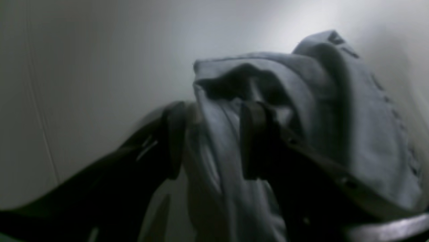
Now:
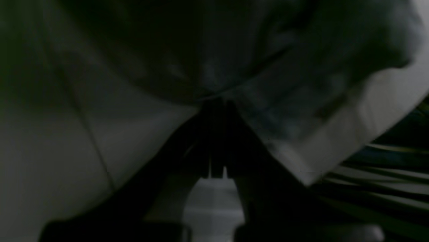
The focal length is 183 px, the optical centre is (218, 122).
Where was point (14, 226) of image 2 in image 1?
out of view
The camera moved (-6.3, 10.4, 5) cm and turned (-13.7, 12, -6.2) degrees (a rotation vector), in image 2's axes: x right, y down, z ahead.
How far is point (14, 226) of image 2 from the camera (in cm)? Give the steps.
Match in image 1: out of view, so can't triangulate
Estimated depth ≈ 8.0 cm
